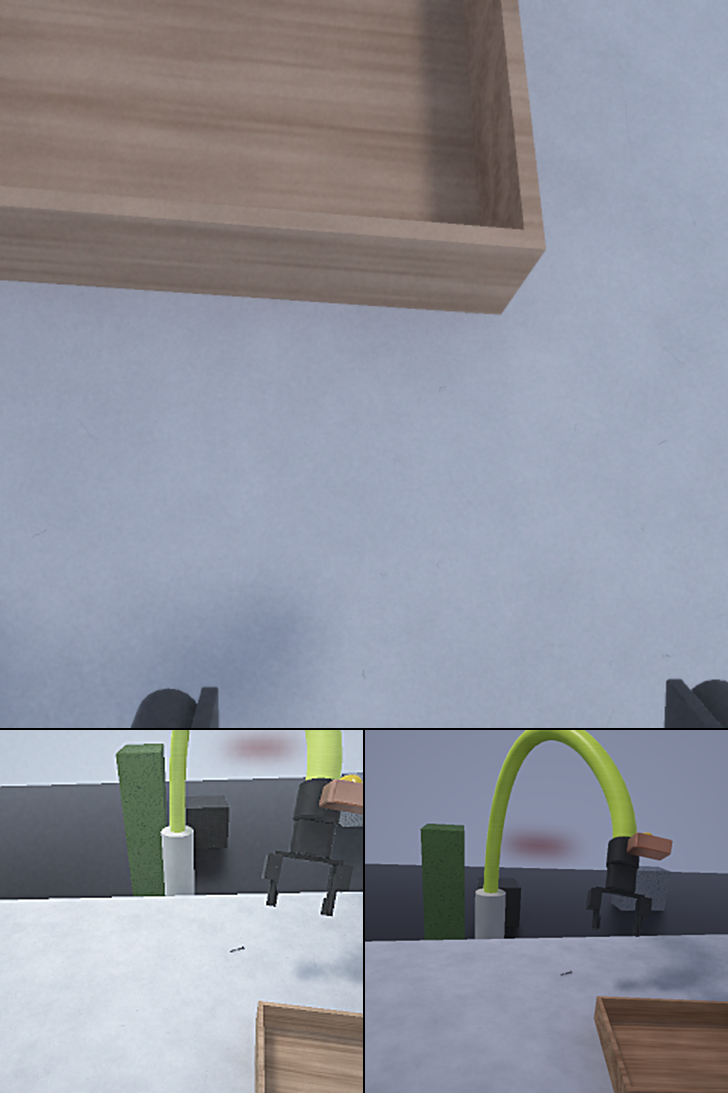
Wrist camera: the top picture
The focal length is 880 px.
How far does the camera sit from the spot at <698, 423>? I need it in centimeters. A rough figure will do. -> ~25 cm.
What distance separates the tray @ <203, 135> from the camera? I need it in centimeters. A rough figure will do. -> ~26 cm.
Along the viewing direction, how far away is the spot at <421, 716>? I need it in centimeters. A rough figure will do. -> ~21 cm.
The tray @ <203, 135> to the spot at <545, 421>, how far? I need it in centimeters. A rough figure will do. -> ~13 cm.
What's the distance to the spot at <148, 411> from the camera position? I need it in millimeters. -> ~227 mm.
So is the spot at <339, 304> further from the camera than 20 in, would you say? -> No.
